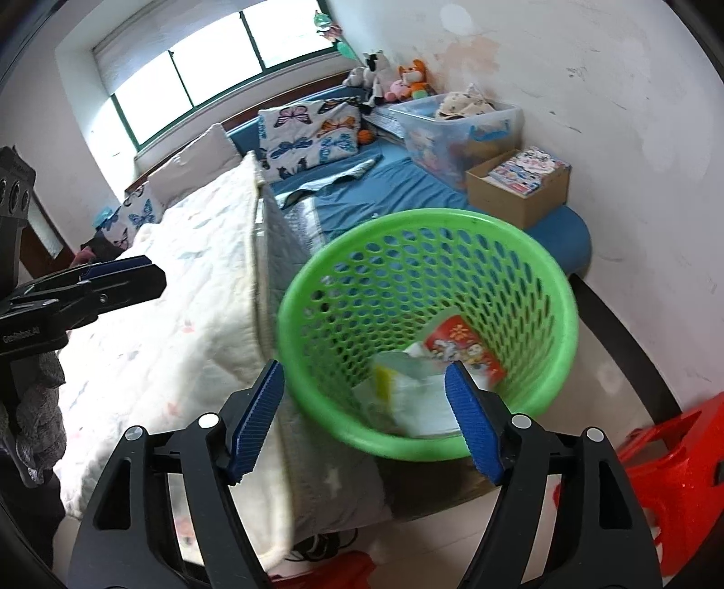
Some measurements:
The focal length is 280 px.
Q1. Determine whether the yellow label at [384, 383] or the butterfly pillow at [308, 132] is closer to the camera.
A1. The yellow label, by the look of it.

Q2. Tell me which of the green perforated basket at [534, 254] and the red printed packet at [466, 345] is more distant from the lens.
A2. The red printed packet.

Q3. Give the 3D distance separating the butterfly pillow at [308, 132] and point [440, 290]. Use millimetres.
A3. I get 1378 millimetres.

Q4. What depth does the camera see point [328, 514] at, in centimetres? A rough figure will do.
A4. 16 centimetres, roughly.

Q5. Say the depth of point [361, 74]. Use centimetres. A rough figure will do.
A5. Point [361, 74] sits about 129 centimetres away.

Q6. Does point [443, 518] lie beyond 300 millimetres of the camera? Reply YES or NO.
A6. YES

